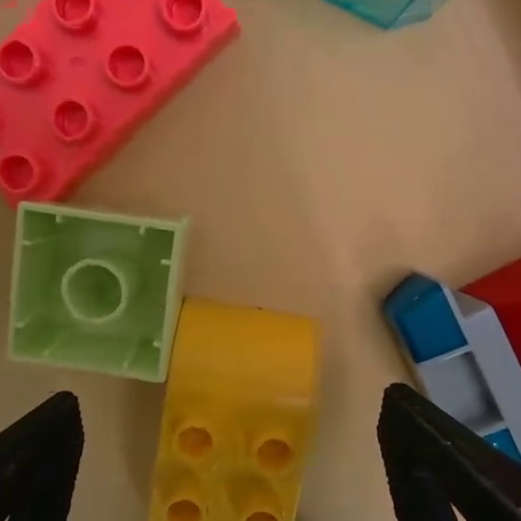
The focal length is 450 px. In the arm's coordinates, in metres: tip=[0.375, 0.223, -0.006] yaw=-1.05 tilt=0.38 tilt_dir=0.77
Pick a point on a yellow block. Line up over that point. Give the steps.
Yellow block: pixel (238, 366)
Going straight down, the gripper lands at: (230, 412)
Offset right in the image: about 0.002 m
Offset up in the image: about 0.009 m
Image right, in the arm's axes = (cos(yaw), sin(yaw)) = (cos(-1.05), sin(-1.05)) = (0.498, -0.867)
Image up, in the arm's axes = (-sin(yaw), cos(yaw)) = (0.867, 0.498)
Move = offset right * image right + offset up * image up = 0.002 * (0.498, -0.867) + 0.009 * (0.867, 0.498) = (0.009, 0.003) m
Goal = tip + move = (0.375, 0.223) + (0.009, 0.003) = (0.384, 0.226) m
Distance to move = sqrt(0.009^2 + 0.003^2) = 0.009 m
Already lined up (within 0.02 m)? 0.009 < 0.02, so yes
